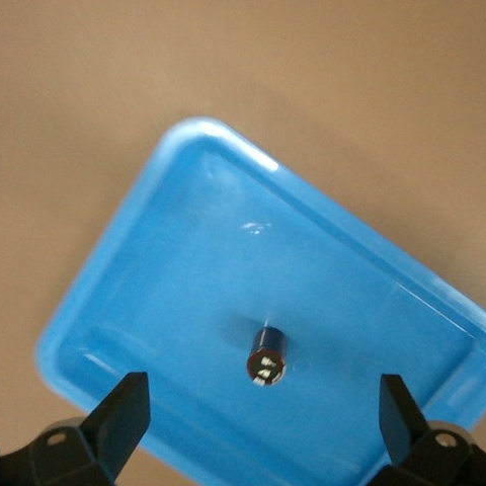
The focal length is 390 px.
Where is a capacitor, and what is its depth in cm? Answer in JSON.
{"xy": [266, 361], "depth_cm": 29.7}
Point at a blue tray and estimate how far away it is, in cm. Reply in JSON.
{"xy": [221, 245], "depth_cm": 32.9}
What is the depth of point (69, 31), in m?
0.303
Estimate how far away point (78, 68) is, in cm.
30.7
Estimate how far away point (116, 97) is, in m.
0.310
